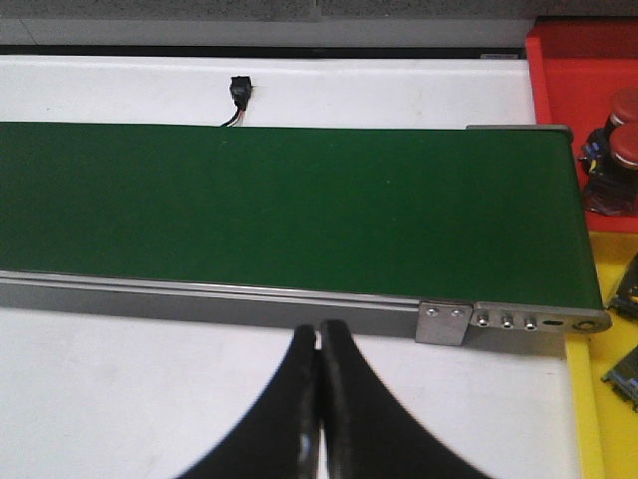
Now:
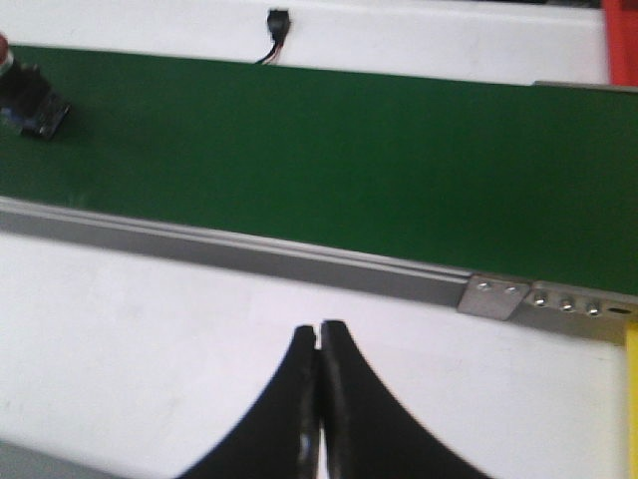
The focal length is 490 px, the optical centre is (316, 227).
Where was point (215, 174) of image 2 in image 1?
[182, 229]
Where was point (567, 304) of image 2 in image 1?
[506, 321]
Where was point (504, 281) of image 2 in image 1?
[449, 305]
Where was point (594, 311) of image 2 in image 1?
[530, 325]
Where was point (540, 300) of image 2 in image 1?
[482, 320]
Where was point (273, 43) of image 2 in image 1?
[237, 107]
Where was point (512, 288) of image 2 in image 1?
[457, 311]
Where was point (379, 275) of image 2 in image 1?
[339, 311]
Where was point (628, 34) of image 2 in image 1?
[552, 79]
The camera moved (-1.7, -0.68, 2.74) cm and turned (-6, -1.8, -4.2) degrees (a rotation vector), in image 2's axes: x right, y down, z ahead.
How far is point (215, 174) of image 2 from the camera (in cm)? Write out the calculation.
In image 1: (182, 229)
Lens distortion: small
Corrected for the turn = (182, 229) rotated by (6, 1.8, 4.2) degrees = (200, 168)
Parallax in x = 200 − 215 = -15 px
Pixels from centre = 200 − 316 = -116 px
Depth = (focal length × move right − pixels from centre × move ahead) / parallax = (490 × (-1.7) − (-116) × 2.74) / (-15) = (-833 − (-317.84)) / (-15) = -515.16 / (-15) = 34.3 cm
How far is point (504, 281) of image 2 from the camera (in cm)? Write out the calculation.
In image 1: (449, 305)
Lens distortion: small
Corrected for the turn = (449, 305) rotated by (6, 1.8, 4.2) degrees = (460, 264)
Parallax in x = 460 − 504 = -44 px
Pixels from centre = 460 − 316 = 144 px
Depth = (focal length × move right − pixels from centre × move ahead) / parallax = (490 × (-1.7) − 144 × 2.74) / (-44) = (-833 − 394.56) / (-44) = -1227.56 / (-44) = 27.9 cm
